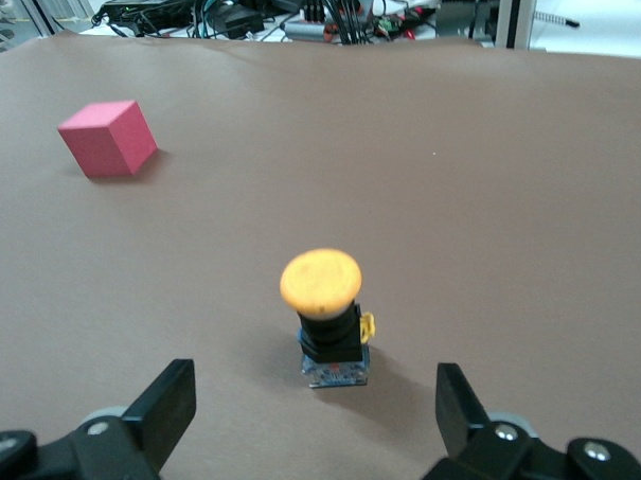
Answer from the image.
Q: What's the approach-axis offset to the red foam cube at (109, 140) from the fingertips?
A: Approximately 0.260 m.
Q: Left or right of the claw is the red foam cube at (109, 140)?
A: Left.
